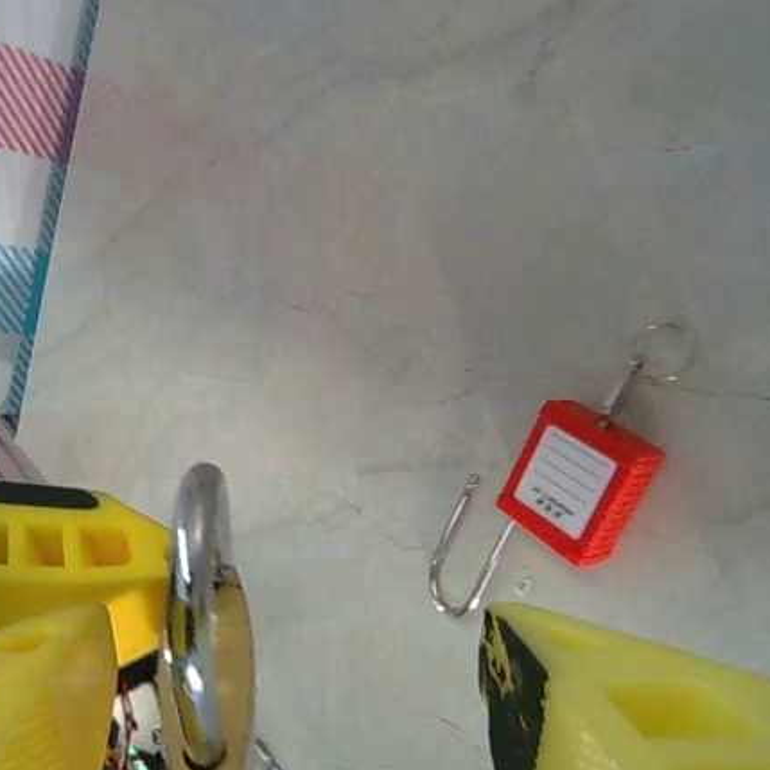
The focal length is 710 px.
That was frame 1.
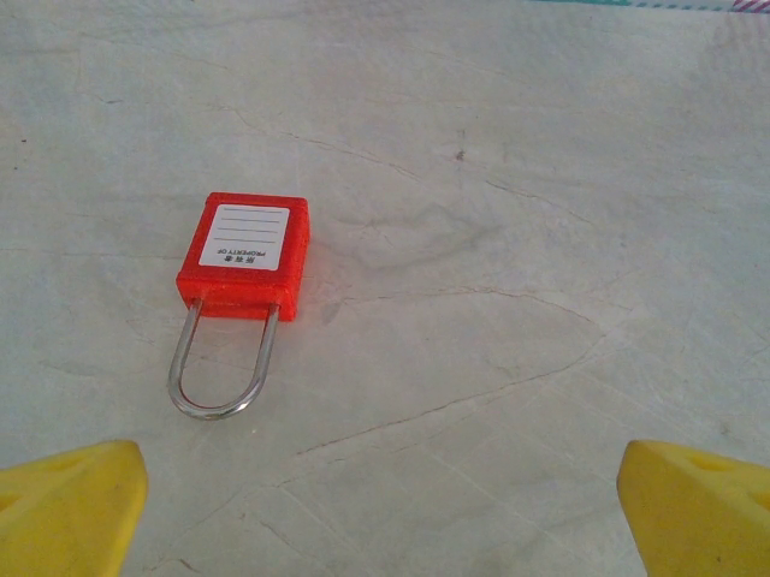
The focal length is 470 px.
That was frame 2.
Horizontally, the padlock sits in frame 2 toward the left.
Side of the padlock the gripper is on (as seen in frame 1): left
